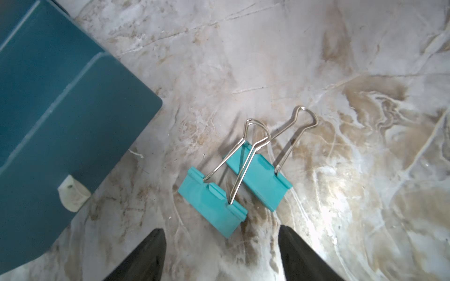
[INFO] end-effector offset to the teal clip near [268, 183]: Right 3.3 centimetres, then up 1.4 centimetres, then forward 2.7 centimetres.
